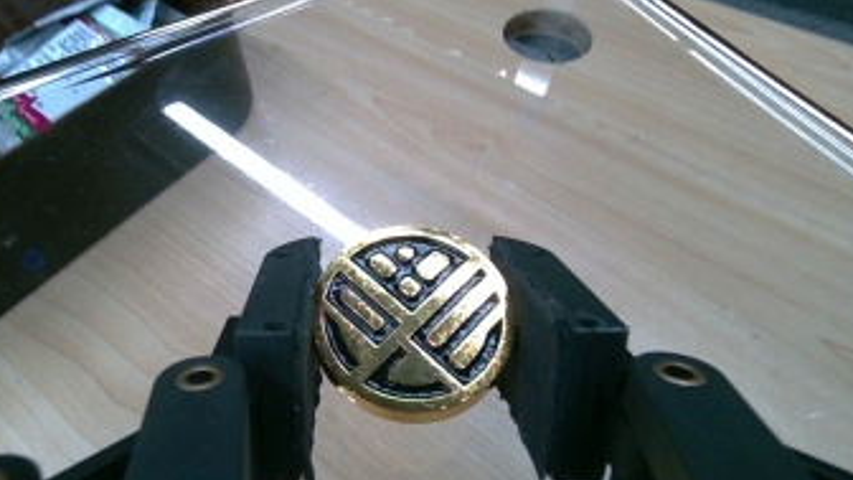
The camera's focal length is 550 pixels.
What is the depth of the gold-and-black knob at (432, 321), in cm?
8.3
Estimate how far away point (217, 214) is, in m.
0.257
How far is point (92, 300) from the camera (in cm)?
23.5
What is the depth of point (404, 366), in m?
0.080
